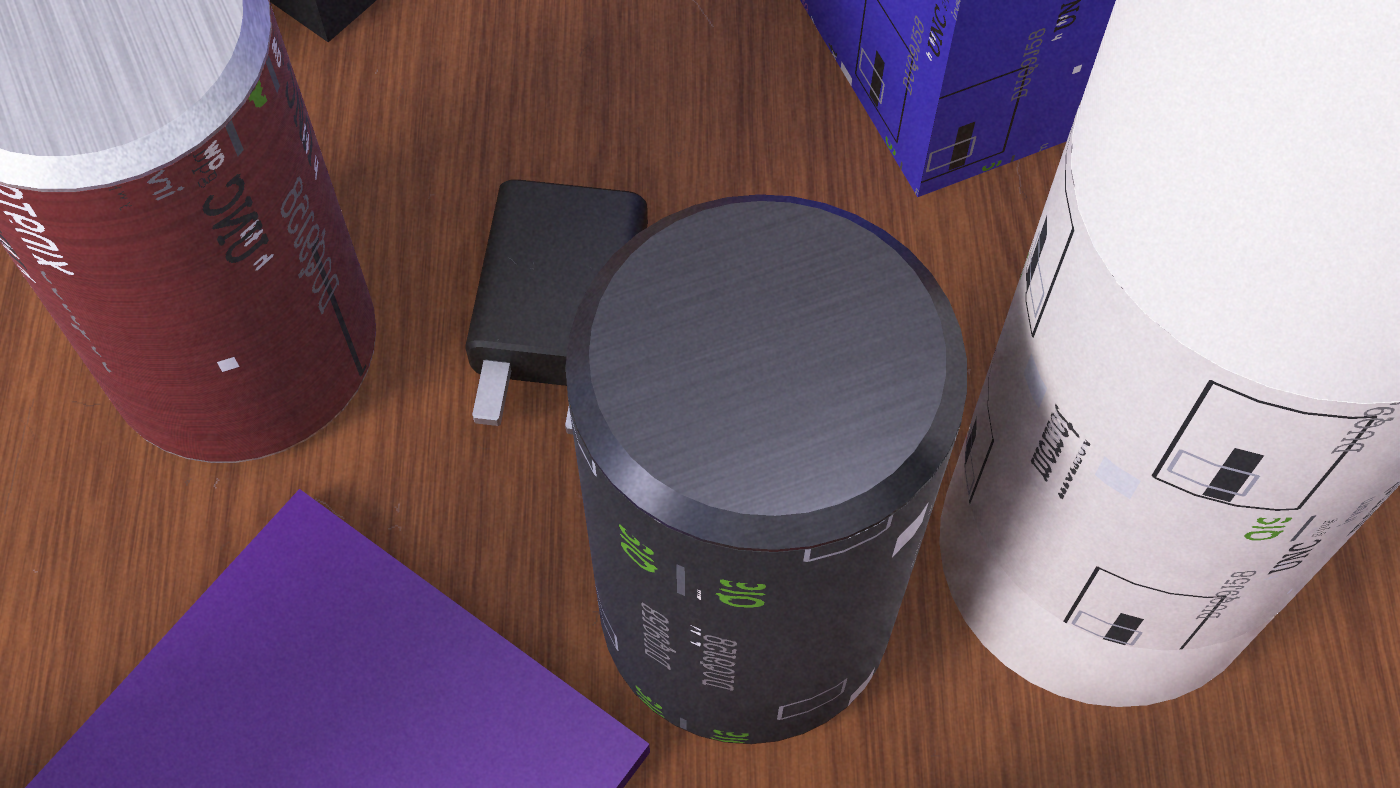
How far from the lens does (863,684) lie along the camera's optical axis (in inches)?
14.05

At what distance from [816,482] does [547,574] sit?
0.14 meters

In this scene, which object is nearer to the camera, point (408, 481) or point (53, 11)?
point (53, 11)

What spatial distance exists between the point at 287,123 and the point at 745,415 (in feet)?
0.38

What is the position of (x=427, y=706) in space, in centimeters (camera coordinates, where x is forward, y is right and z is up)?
(35.8, -5.9, -6.8)

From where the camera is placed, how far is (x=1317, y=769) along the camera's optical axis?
1.181 feet

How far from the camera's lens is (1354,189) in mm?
197

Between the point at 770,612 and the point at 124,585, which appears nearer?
the point at 770,612

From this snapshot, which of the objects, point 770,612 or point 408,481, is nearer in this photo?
point 770,612

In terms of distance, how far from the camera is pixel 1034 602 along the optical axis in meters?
0.34

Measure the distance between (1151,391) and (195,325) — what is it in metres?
0.19

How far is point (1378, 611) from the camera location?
376mm

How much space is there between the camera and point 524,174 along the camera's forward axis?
43.0 cm

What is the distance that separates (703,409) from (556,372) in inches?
5.39

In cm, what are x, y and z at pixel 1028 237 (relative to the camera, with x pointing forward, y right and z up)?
(42.2, 8.4, 4.0)

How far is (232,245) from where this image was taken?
31.7 centimetres

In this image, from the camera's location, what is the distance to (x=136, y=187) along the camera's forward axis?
0.951 ft
